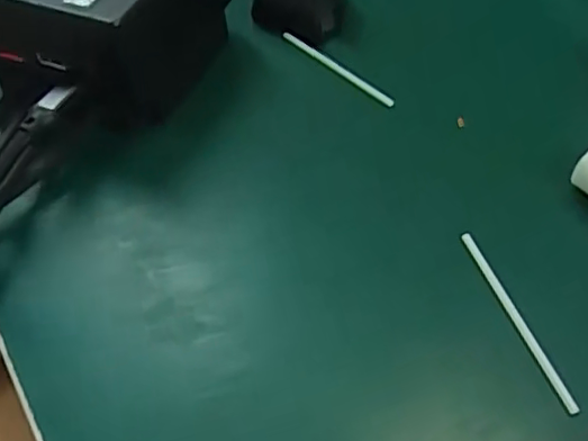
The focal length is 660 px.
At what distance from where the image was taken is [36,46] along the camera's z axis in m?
0.227

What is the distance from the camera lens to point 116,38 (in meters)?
0.220

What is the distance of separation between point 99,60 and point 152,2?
27 mm

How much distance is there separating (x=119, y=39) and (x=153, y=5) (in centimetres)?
1.8

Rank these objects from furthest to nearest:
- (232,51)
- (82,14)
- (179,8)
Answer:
(232,51) > (179,8) > (82,14)

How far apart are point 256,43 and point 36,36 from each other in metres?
0.090

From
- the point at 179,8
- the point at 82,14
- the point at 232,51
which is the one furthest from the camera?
the point at 232,51

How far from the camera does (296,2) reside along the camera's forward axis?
0.909 ft

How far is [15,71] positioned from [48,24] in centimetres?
3.0

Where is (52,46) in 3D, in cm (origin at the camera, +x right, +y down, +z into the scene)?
(-8.3, -6.0, 22.5)

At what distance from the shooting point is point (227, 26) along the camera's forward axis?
0.276 meters

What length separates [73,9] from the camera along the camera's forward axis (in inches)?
8.39

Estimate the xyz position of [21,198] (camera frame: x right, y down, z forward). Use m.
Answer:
(-0.092, -0.007, 0.220)

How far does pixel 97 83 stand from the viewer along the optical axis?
0.752ft

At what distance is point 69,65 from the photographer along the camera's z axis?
0.232m

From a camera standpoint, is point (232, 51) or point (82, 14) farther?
point (232, 51)

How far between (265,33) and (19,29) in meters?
0.098

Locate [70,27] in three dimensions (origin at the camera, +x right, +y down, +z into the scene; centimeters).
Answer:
(-7.5, -6.4, 21.8)

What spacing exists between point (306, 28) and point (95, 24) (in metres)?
0.094

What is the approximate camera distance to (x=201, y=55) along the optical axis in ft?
0.870

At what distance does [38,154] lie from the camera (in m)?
0.218
